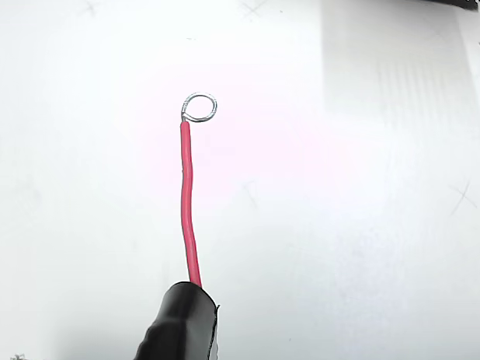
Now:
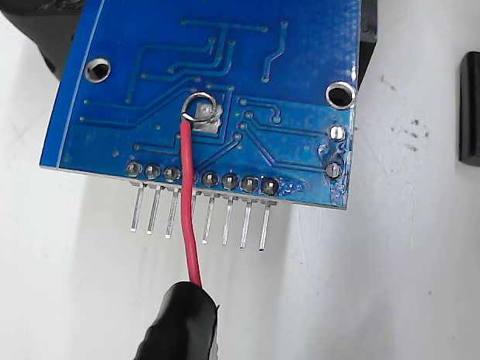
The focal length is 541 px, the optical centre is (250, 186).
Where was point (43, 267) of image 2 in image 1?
[296, 89]
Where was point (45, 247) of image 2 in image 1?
[295, 76]
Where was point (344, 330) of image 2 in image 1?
out of view
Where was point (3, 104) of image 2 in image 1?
out of view
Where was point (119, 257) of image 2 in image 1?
[361, 79]
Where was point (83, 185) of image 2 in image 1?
[321, 37]
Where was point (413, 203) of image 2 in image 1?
out of view
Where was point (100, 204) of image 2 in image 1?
[338, 48]
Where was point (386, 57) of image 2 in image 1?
out of view
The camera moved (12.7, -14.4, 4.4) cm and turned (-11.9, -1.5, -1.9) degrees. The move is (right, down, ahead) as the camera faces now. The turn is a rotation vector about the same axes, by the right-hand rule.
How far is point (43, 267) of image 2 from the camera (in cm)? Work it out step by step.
In image 1: (296, 89)
Lens distortion: too large to triangulate
Depth ≈ 22.1 cm
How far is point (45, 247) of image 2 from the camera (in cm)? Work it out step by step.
In image 1: (295, 76)
Lens distortion: too large to triangulate
Depth ≈ 22.4 cm
